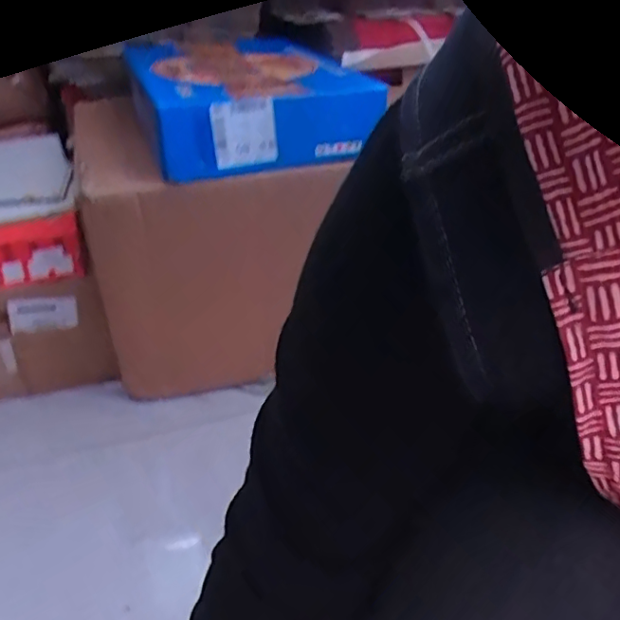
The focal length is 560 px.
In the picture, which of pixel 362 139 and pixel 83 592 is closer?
pixel 83 592

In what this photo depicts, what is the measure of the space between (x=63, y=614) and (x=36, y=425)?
10.82 inches

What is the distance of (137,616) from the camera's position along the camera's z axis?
0.65 metres

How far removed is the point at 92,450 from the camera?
31.93 inches

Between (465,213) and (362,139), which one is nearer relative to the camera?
(465,213)

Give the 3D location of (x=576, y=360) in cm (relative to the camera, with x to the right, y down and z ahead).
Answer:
(8.2, 1.6, 17.1)

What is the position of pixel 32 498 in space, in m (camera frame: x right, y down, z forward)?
(-0.370, 0.251, 0.745)

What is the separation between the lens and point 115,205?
722 millimetres

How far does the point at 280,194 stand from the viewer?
77.1 centimetres

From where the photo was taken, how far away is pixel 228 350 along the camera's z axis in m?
0.87

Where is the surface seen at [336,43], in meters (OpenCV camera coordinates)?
(0.052, -0.531, 1.109)

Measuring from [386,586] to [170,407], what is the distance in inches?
27.30

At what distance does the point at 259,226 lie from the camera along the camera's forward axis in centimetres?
77.7

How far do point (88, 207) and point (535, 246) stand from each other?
24.92 inches

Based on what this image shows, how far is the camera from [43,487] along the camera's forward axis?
2.486ft

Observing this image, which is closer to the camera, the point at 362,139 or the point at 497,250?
the point at 497,250

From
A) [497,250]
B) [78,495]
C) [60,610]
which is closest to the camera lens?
[497,250]

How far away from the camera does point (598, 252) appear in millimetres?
160

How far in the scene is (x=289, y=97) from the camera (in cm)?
72.8

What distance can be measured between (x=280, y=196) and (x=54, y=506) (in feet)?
1.70

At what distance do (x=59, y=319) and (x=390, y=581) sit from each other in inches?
27.71

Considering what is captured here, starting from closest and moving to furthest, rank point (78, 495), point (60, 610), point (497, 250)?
point (497, 250)
point (60, 610)
point (78, 495)

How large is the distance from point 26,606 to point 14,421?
269 mm
